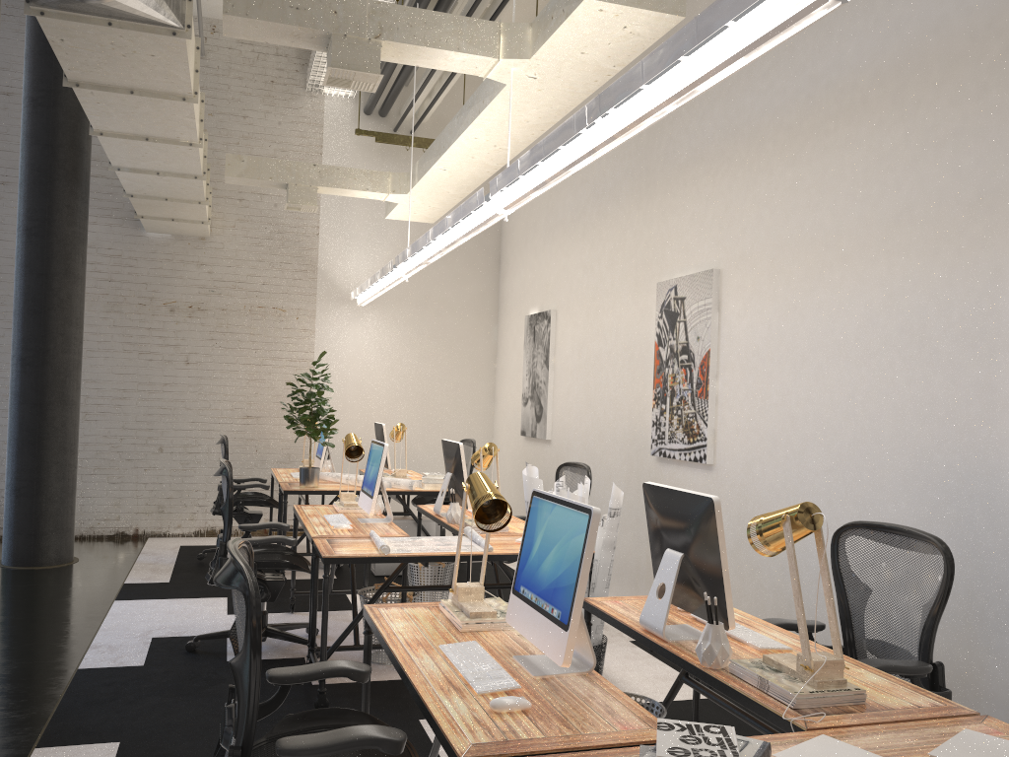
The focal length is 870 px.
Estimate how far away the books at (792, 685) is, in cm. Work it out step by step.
Edges: (727, 667), (865, 703)
Real size ~ 38.7 cm
Apparent size = sqrt((865 - 727)**2 + (703 - 667)**2) = 143 px
Distance = focal length * real size / apparent size = 870 * 38.7 / 143 = 235.4 cm
